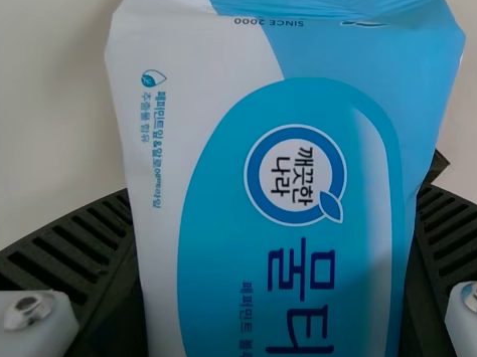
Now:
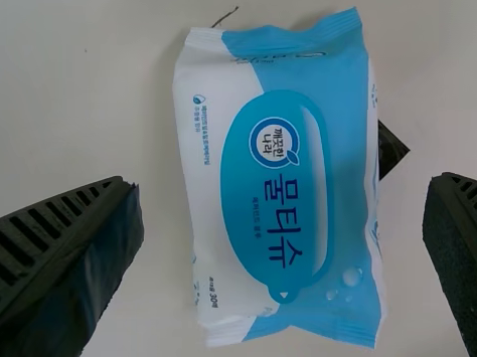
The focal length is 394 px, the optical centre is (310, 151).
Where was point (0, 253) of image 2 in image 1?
on the gripper
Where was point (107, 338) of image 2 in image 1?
out of view
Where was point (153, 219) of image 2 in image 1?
hidden
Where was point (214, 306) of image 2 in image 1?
out of view
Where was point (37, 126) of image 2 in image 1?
out of view
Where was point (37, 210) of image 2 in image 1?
on the gripper
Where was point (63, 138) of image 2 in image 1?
out of view
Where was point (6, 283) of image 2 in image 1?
on the gripper
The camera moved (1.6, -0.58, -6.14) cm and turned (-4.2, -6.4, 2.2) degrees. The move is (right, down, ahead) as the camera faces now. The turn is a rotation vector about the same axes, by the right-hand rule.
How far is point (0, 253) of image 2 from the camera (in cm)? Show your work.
In image 1: it moves with the camera, so can't triangulate
Depth ≈ 7.9 cm
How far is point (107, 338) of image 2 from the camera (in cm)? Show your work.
In image 1: out of view, so can't triangulate
Depth ≈ 21.8 cm
